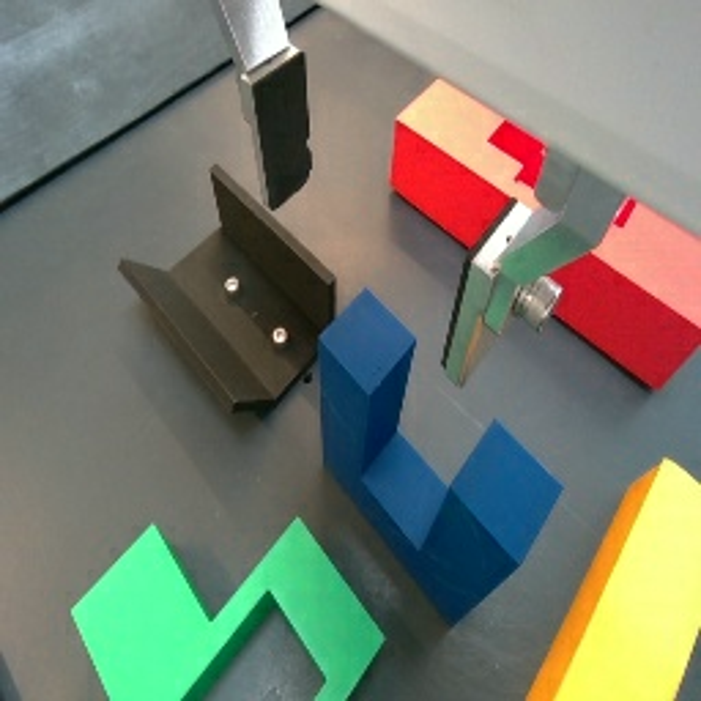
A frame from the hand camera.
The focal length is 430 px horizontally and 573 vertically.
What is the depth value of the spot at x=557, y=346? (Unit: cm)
About 30.3 cm.

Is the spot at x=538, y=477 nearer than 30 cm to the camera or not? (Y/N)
Y.

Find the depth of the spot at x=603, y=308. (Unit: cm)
About 28.0 cm.

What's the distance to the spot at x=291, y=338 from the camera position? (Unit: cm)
About 29.4 cm.

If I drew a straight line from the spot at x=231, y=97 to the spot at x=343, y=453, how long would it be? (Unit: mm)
About 326 mm.

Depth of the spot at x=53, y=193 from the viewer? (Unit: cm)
About 36.3 cm.

